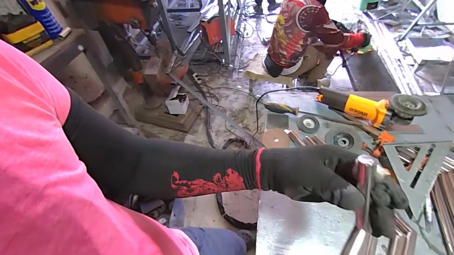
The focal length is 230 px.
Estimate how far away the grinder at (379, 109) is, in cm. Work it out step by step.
Edge pixels: (317, 99), (426, 108)
True size ≈ 32.7 cm
Size in the image = √((426 - 317)² + (108 - 99)²) = 109 px
Distance = focal length · true size / size in the image = 230 · 32.7 / 109 = 69.0 cm
